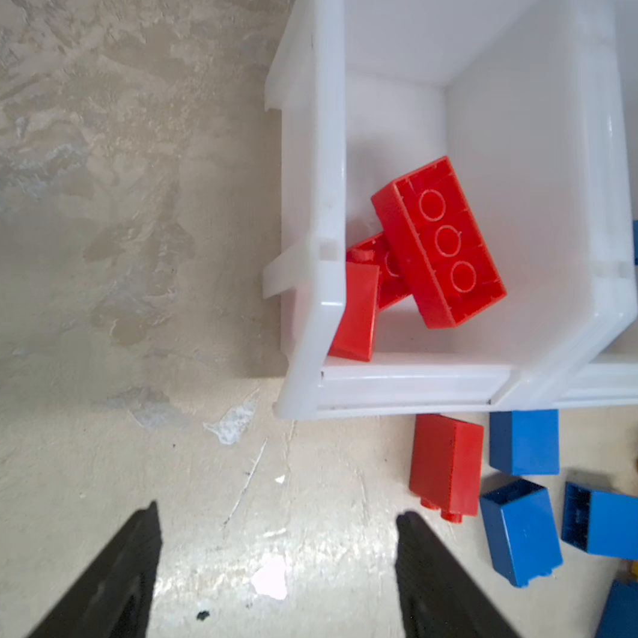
**Question:** Knock the blue brick at x=517, y=506 into the red oblong plastic brick at x=373, y=250: which way does the red oblong plastic brick at x=373, y=250 go on camera, right or left?
**Answer:** left

**Question:** If a robot sorting these two by position mixed up its rule and ordered them left-to-right instead of right-to-left, which comes first, the blue brick at x=517, y=506 or the red oblong plastic brick at x=373, y=250?
**Answer:** the red oblong plastic brick

**Question:** Assuming grippers parked at each side edge of the image and the closer one picks things up, will the right gripper pick up the red lego at x=433, y=235?
**Answer:** yes

